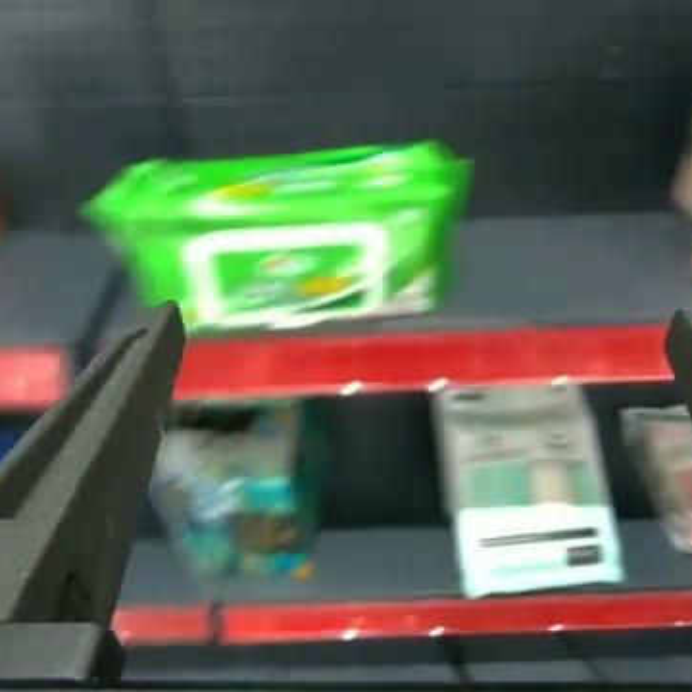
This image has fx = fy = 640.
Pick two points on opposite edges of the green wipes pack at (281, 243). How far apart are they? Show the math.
Real size: about 11.3 cm
Edge pixels: (275, 155), (287, 330)
Apparent size = sqrt((287 - 275)^2 + (330 - 155)^2) = 175 px
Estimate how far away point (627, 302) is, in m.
0.45
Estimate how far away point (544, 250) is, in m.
0.50
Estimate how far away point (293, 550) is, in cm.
67.1
